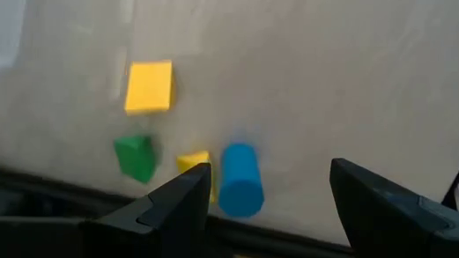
### Does nudging the green block near 134,156 toward the left edge of the picture mean closing in on the blue cylinder near 240,179 sideways?
no

### If the image were rotated 90 degrees counterclockwise, would the larger yellow block near 149,86 be below or above the blue cylinder near 240,179?
below

